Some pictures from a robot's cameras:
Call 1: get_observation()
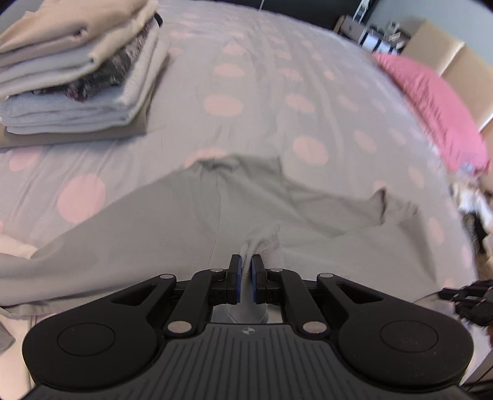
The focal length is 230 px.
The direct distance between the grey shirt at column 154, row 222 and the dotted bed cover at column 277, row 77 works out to 45.4 centimeters.
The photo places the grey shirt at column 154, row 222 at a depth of 24.7 centimeters.
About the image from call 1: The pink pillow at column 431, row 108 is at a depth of 65.7 centimeters.
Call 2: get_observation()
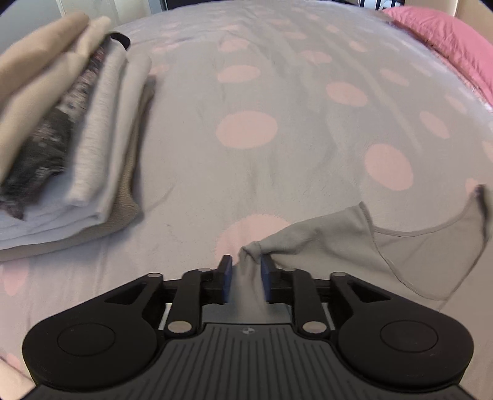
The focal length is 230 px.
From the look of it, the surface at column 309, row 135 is 25.2 centimeters from the camera.
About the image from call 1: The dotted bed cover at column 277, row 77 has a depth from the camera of 49.7 centimeters.
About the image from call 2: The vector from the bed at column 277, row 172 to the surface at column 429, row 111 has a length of 33.5 centimeters.
